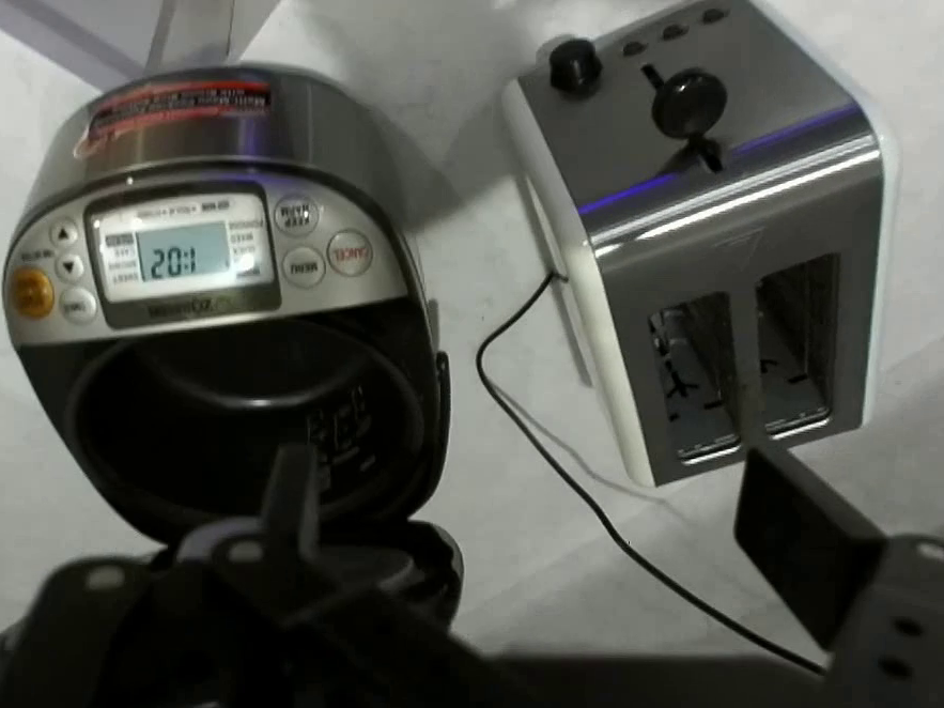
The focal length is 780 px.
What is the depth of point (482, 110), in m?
0.513
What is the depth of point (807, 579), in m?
0.134
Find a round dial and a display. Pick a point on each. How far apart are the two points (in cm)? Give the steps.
Round dial: at (574, 67), depth ≈ 43.4 cm
Display: at (182, 250), depth ≈ 36.9 cm
Offset in the image plane ≈ 23.0 cm
Depth offset = 43.4 - 36.9 = 6.5 cm
Total distance = sqrt(offset in the image plane^2 + depth offset^2) = sqrt(23.0^2 + 6.5^2) = 23.9 cm
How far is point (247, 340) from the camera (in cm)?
57.3
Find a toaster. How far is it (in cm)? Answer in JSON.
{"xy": [710, 240], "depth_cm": 37.3}
